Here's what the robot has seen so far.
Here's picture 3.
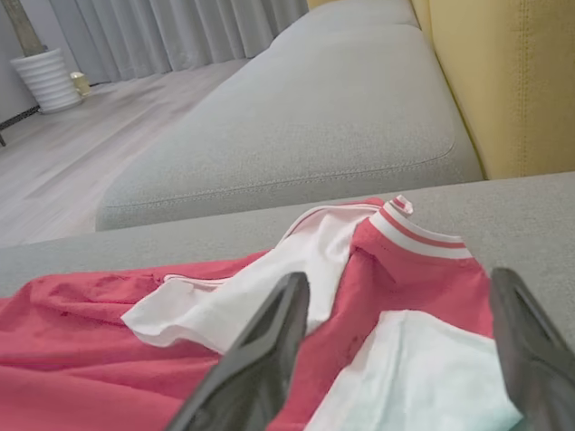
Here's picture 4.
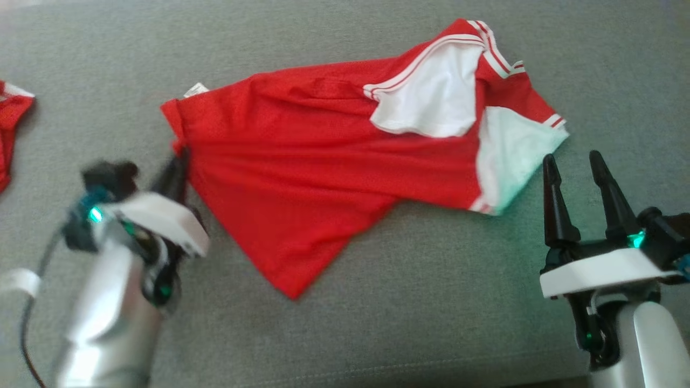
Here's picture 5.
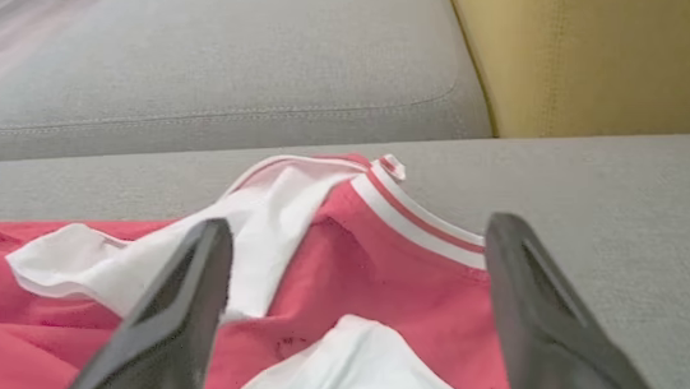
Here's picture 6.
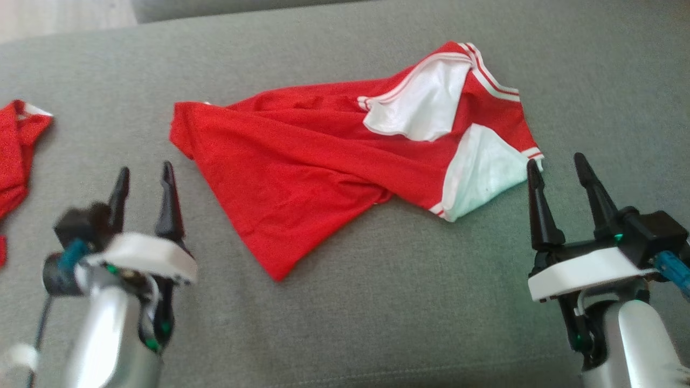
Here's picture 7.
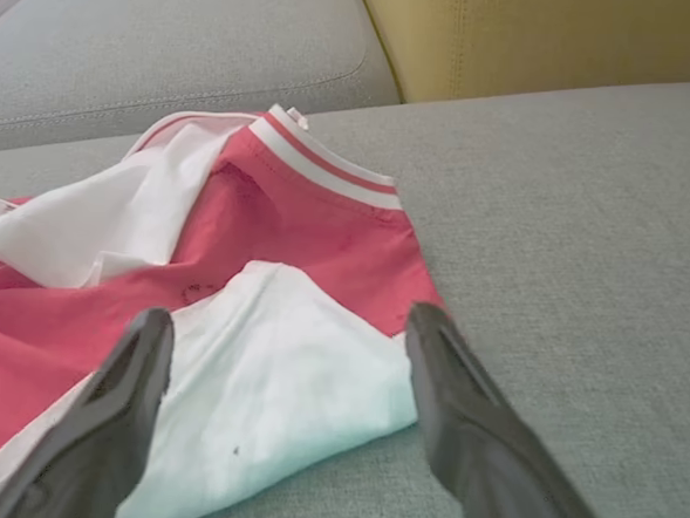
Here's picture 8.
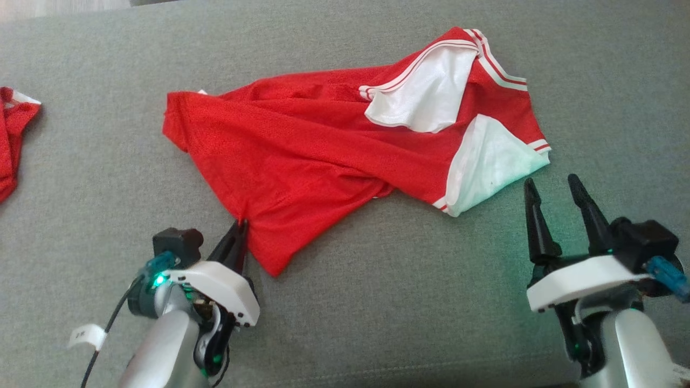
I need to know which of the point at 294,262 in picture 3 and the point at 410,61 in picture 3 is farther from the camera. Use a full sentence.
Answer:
In terms of distance to the camera, between the point at 294,262 in picture 3 and the point at 410,61 in picture 3 the larger belongs to the point at 410,61 in picture 3.
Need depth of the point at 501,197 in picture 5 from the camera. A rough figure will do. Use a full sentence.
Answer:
The point at 501,197 in picture 5 has a depth from the camera of 36cm.
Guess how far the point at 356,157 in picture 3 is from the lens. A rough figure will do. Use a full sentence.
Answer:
The scene depth at the point at 356,157 in picture 3 is 60cm.
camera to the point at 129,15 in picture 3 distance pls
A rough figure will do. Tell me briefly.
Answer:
The point at 129,15 in picture 3 sits 395cm from the camera.
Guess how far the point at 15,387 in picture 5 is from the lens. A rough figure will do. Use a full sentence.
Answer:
The point at 15,387 in picture 5 has a depth from the camera of 23cm.
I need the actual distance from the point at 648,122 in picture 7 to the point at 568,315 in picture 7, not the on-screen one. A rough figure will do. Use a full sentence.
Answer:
The direct distance between the point at 648,122 in picture 7 and the point at 568,315 in picture 7 works out to 19cm.
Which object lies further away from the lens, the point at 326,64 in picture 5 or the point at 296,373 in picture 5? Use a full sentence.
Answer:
Comparing the point at 326,64 in picture 5 with the point at 296,373 in picture 5, the object at greater depth is the point at 326,64 in picture 5.
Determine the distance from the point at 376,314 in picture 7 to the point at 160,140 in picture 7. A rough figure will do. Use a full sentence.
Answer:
The 3D distance between the point at 376,314 in picture 7 and the point at 160,140 in picture 7 comes to 14cm.
